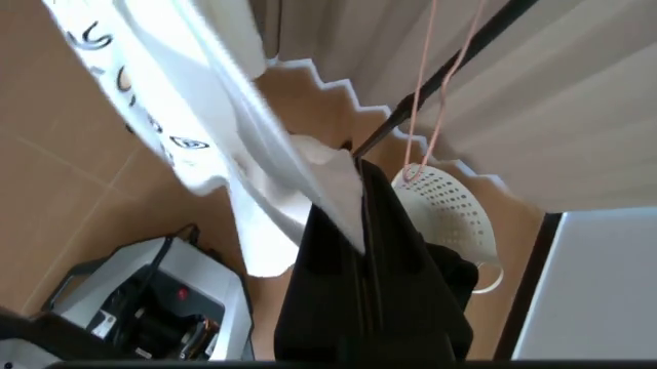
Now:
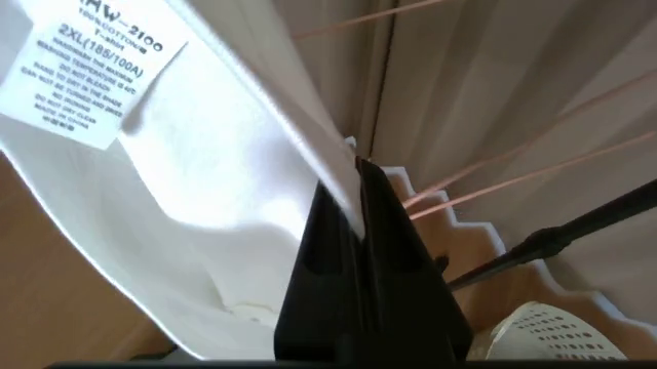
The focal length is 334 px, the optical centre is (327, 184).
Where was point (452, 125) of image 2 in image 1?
[351, 15]
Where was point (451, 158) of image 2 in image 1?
[351, 48]
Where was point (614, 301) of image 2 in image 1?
[470, 162]
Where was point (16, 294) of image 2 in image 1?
out of view
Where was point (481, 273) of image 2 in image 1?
[373, 140]
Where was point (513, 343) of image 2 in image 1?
[401, 202]
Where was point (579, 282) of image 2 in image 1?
[449, 150]
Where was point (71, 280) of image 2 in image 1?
out of view
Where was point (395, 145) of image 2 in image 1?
[300, 36]
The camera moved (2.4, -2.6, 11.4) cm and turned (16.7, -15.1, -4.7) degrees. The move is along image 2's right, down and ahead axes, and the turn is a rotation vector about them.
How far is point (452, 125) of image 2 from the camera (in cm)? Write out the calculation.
Same point in image 1: (351, 15)
Lens distortion: small
Corrected for the turn = (351, 15) rotated by (-16.7, 15.1, 4.7) degrees = (447, 125)
Parallax in x = 447 - 452 = -5 px, too small to triangulate
Estimated depth: about 92.0 cm
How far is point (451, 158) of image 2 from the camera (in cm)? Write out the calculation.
Same point in image 1: (351, 48)
Lens distortion: small
Corrected for the turn = (351, 48) rotated by (-16.7, 15.1, 4.7) degrees = (446, 154)
Parallax in x = 446 - 451 = -5 px, too small to triangulate
Estimated depth: about 106.3 cm
